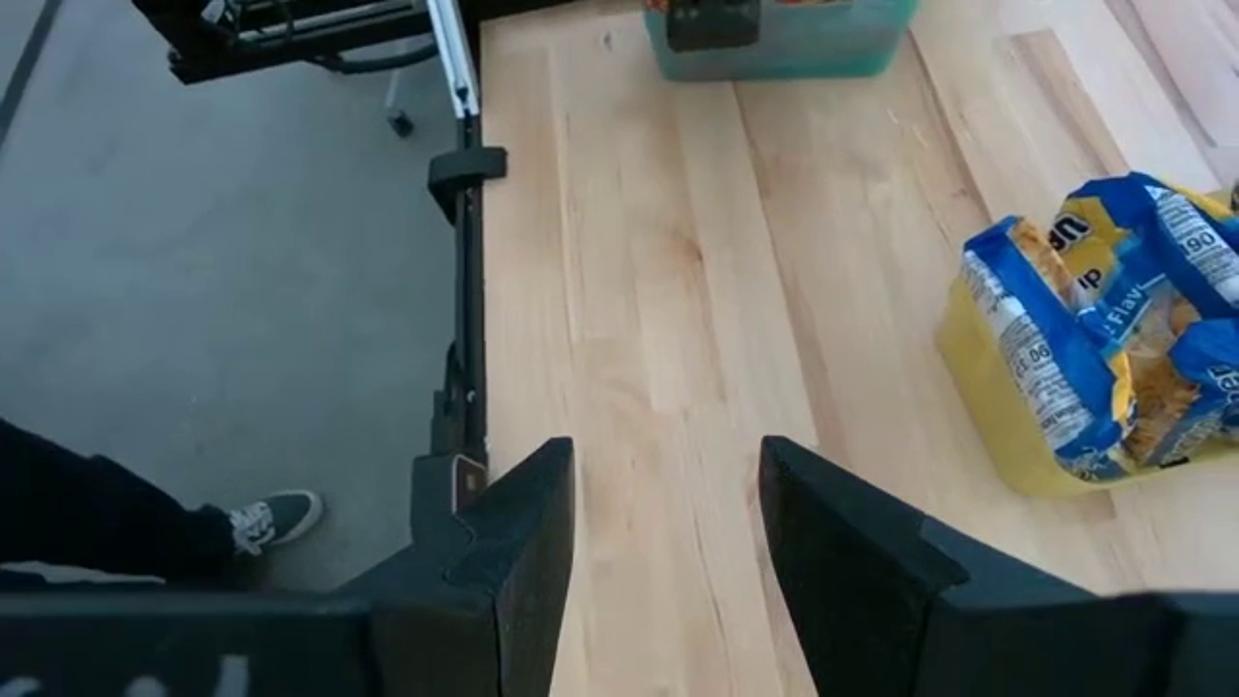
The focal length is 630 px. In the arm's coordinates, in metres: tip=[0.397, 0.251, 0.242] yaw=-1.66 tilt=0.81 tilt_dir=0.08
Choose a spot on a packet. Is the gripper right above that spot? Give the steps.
Packet: at (1073, 384)
Spot straight below the gripper: (716, 584)
Gap right in the image ≈ 0.152 m
Gap up in the image ≈ 0.067 m
Image right, in the arm's axes = (cos(yaw), sin(yaw)) = (cos(-1.66), sin(-1.66)) = (-0.089, -0.996)
Image up, in the arm's axes = (-sin(yaw), cos(yaw)) = (0.996, -0.089)
Move = gap right × image right + gap up × image up = 0.152 × (-0.089, -0.996) + 0.067 × (0.996, -0.089) = (0.053, -0.157) m
Target = tip + move = (0.397, 0.251) + (0.053, -0.157) = (0.450, 0.094) m
Length of the move = √(0.053² + (-0.157)²) = 0.166 m
Lined up (within 0.02 m)? 0.166 ≥ 0.02, so no
